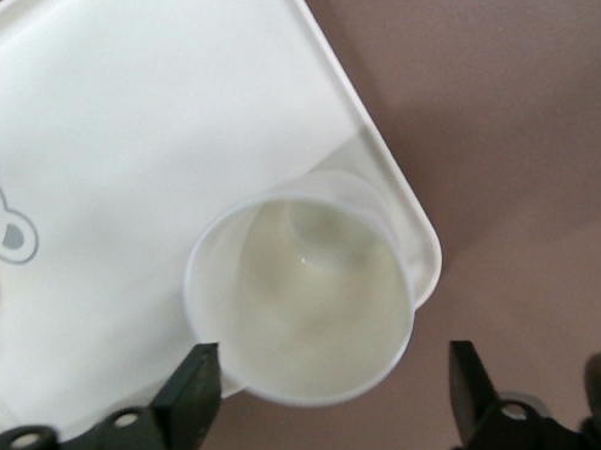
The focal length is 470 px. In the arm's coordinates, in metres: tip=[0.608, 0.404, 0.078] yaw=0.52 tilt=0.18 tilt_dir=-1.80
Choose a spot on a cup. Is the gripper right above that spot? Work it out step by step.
Cup: at (298, 283)
Going straight down, the gripper lands at: (357, 276)
Offset right in the image ≈ -0.028 m
Offset up in the image ≈ -0.002 m
Image right, in the arm's axes = (cos(yaw), sin(yaw)) = (cos(0.52), sin(0.52)) = (0.868, 0.497)
Image up, in the arm's axes = (-sin(yaw), cos(yaw)) = (-0.497, 0.868)
Move = offset right × image right + offset up × image up = -0.028 × (0.868, 0.497) + (-0.002) × (-0.497, 0.868) = (-0.023, -0.016) m
Target = tip + move = (0.608, 0.404) + (-0.023, -0.016) = (0.585, 0.388) m
Length of the move = √((-0.023)² + (-0.016)²) = 0.028 m
Lined up (within 0.02 m)? 0.028 ≥ 0.02, so no
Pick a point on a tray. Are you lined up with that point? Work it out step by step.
Tray: at (160, 80)
Going straight down, the gripper lands at: (357, 276)
Offset right in the image ≈ -0.091 m
Offset up in the image ≈ 0.092 m
Image right, in the arm's axes = (cos(yaw), sin(yaw)) = (cos(0.52), sin(0.52)) = (0.868, 0.497)
Image up, in the arm's axes = (-sin(yaw), cos(yaw)) = (-0.497, 0.868)
Move = offset right × image right + offset up × image up = -0.091 × (0.868, 0.497) + 0.092 × (-0.497, 0.868) = (-0.125, 0.035) m
Target = tip + move = (0.608, 0.404) + (-0.125, 0.035) = (0.483, 0.439) m
Length of the move = √((-0.125)² + 0.035²) = 0.130 m
Lined up (within 0.02 m)? 0.130 ≥ 0.02, so no
